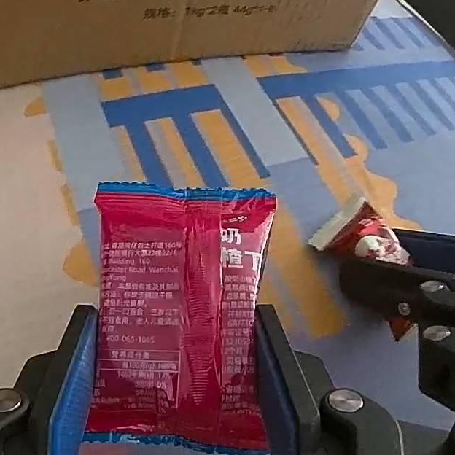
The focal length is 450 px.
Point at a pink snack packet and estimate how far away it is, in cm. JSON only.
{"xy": [180, 253], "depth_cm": 12.0}
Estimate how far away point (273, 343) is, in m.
0.099
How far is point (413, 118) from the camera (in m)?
0.242
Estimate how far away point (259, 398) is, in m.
0.099
